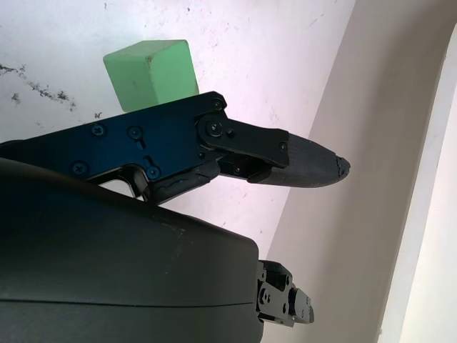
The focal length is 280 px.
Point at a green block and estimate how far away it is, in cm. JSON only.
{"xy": [152, 72], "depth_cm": 19.9}
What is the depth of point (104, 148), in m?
0.08
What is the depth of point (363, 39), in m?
0.87
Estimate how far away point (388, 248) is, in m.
0.72
